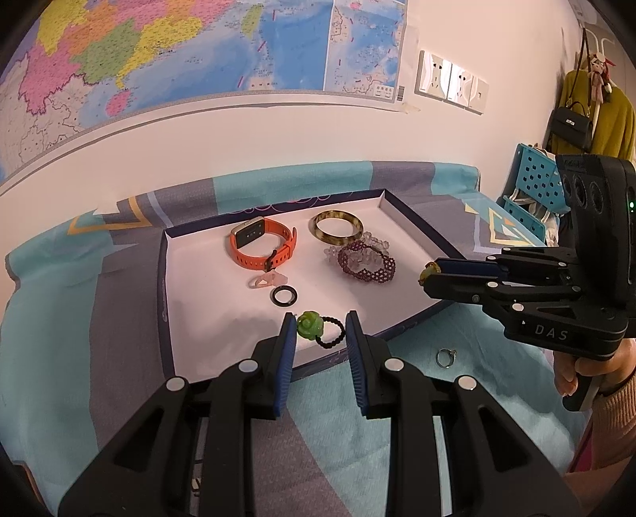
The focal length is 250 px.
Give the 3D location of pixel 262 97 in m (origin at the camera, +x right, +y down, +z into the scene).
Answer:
(-0.074, -0.206, 0.262)

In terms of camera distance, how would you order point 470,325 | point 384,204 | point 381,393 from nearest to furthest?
1. point 381,393
2. point 470,325
3. point 384,204

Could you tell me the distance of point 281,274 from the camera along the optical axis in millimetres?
222

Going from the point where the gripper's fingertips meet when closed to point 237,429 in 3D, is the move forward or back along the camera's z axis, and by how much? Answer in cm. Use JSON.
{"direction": "back", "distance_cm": 8.0}

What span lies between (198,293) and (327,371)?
0.134 meters

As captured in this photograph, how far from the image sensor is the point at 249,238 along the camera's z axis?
0.260 metres

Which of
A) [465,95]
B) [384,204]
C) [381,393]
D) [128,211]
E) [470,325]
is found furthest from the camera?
[465,95]

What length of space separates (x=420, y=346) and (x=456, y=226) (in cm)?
23.5

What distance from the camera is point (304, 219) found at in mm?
300

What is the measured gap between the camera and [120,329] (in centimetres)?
16.3

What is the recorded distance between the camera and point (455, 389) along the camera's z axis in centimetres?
6.3

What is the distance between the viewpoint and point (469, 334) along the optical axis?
20.0 cm

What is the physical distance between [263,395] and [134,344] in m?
0.171

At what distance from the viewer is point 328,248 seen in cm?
26.6

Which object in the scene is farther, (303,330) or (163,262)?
(163,262)

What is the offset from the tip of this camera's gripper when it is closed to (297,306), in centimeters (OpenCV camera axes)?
(-1.9, 0.9, 8.1)

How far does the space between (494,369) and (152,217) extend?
1.425ft

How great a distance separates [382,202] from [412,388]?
31.1cm

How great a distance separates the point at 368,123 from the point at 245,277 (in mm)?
305

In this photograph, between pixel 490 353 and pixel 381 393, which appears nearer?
pixel 381 393

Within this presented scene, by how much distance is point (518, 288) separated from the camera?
10.7 cm

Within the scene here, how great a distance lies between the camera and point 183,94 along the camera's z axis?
0.213 metres

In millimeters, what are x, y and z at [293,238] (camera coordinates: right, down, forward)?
(-27, -19, 252)

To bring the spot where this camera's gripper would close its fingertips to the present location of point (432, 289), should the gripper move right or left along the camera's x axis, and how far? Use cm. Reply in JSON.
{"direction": "right", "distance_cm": 7.9}

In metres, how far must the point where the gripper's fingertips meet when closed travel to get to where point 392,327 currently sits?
0.069

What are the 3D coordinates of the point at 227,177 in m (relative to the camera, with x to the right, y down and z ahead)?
(-0.124, -0.106, 0.301)

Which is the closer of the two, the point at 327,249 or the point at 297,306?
the point at 297,306
